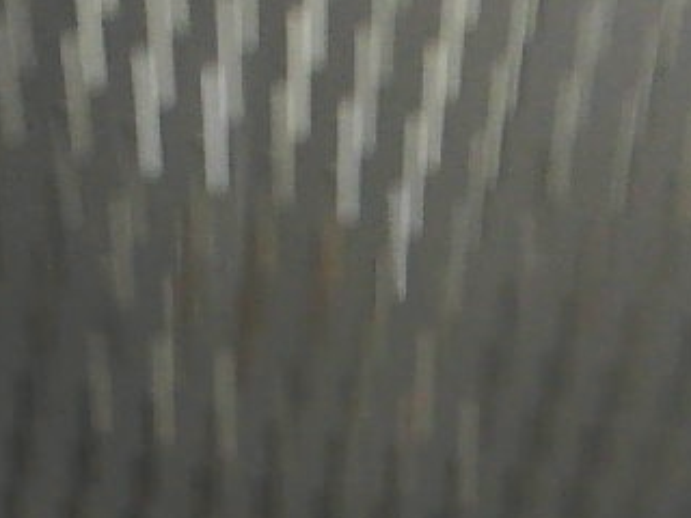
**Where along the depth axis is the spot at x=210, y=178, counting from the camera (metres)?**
0.245

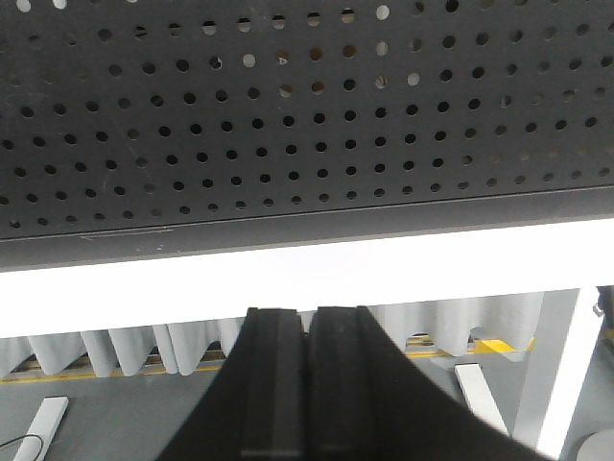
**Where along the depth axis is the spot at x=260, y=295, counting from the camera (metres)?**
0.278

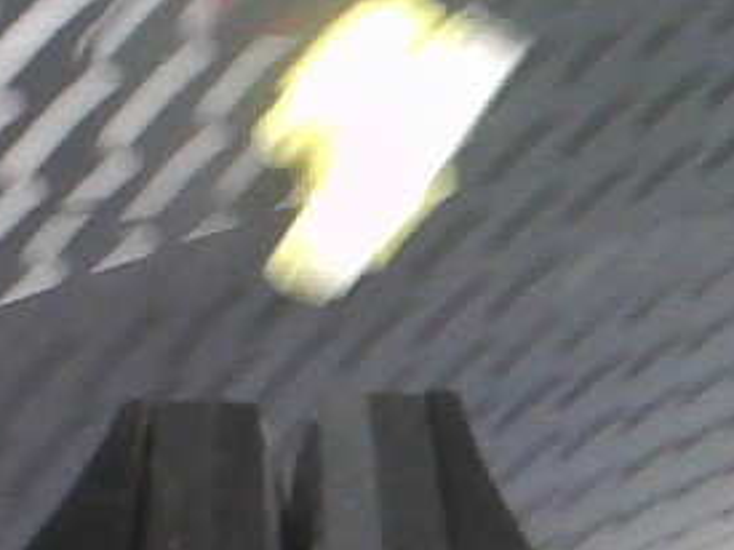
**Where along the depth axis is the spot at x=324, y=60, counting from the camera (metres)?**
0.214

